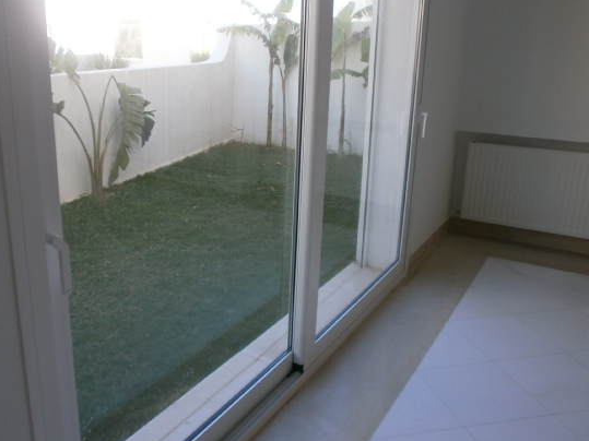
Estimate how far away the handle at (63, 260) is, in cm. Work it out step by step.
Opposite edges: (47, 232), (68, 296)
Physical size ~ 14.8 cm
Apparent size = sqrt((68 - 47)**2 + (296 - 232)**2) = 67 px
Focal length ~ 540 px
Distance = focal length * physical size / apparent size = 540 * 14.8 / 67 = 119.3 cm
